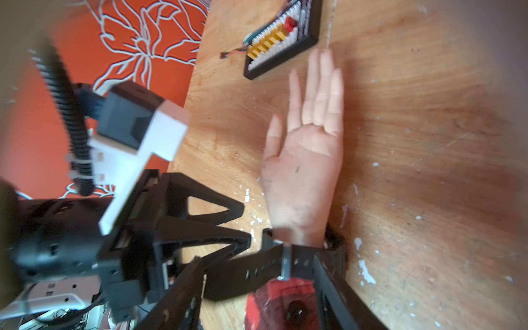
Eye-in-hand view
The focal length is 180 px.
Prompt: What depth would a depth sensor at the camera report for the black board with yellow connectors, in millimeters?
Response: 277 millimetres

